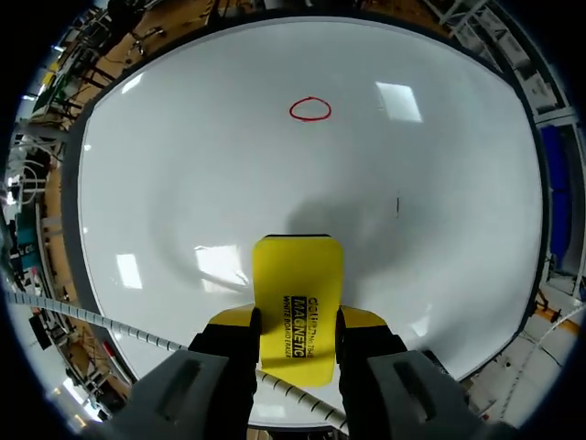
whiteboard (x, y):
x=183, y=183
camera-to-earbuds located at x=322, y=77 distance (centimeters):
not in the image
